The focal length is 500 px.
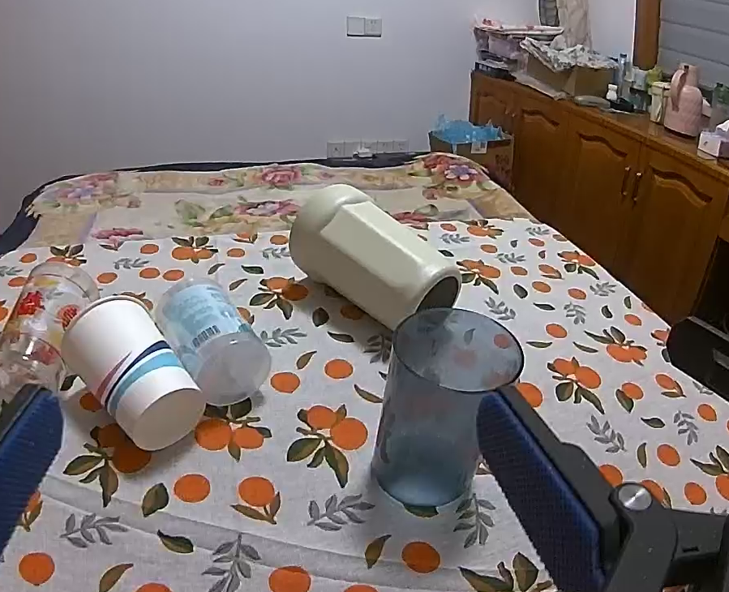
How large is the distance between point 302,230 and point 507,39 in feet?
6.75

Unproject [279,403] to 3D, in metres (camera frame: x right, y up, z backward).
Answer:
(-0.056, -0.073, -0.329)

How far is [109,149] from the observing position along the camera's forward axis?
200.1 cm

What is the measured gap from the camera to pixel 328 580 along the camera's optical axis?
0.736 feet

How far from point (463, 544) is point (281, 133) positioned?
2.22 metres

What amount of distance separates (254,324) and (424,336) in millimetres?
196

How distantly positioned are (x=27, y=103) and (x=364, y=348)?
221.0cm

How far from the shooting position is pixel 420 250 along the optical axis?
15.15 inches

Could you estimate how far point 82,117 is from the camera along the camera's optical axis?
1874 millimetres

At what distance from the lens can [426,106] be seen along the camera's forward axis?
238.3cm

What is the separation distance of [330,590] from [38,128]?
2.35m

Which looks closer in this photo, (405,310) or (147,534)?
(147,534)

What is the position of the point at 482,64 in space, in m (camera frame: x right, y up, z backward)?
(0.630, 1.128, -2.261)

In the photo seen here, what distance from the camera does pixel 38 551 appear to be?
198 millimetres

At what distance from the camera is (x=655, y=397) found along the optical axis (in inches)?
14.08

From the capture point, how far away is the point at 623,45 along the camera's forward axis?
1.80 metres

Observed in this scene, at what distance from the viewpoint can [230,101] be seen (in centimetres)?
207.8

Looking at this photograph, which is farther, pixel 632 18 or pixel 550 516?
pixel 632 18

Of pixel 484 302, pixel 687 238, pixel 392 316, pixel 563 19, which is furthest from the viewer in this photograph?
pixel 563 19

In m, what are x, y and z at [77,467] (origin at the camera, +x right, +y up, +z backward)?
(-0.167, -0.109, -0.253)

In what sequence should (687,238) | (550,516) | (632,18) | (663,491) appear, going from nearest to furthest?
(550,516)
(663,491)
(687,238)
(632,18)

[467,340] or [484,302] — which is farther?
[484,302]

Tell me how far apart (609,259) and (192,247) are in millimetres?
1590
